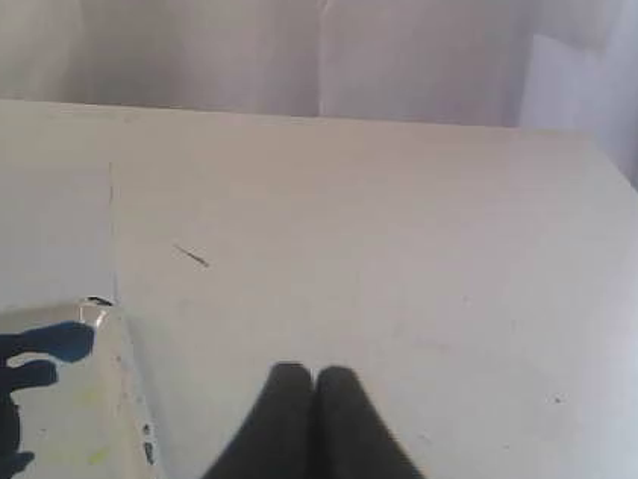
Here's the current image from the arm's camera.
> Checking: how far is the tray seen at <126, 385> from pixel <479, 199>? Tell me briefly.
The tray seen at <126, 385> and pixel <479, 199> are 33.1 centimeters apart.
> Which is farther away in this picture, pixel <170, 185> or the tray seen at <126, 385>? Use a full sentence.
Of pixel <170, 185> and the tray seen at <126, 385>, the more distant from the viewpoint is pixel <170, 185>.
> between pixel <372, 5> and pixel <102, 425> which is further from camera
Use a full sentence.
In terms of distance to the camera, between pixel <372, 5> and pixel <102, 425> the larger belongs to pixel <372, 5>.
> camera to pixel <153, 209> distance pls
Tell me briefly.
The camera depth at pixel <153, 209> is 56.6 centimeters.
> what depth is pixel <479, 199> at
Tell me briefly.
The camera depth at pixel <479, 199> is 60.3 centimeters.
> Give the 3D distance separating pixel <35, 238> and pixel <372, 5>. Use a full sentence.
Pixel <372, 5> lies at a distance from pixel <35, 238> of about 40.6 centimeters.
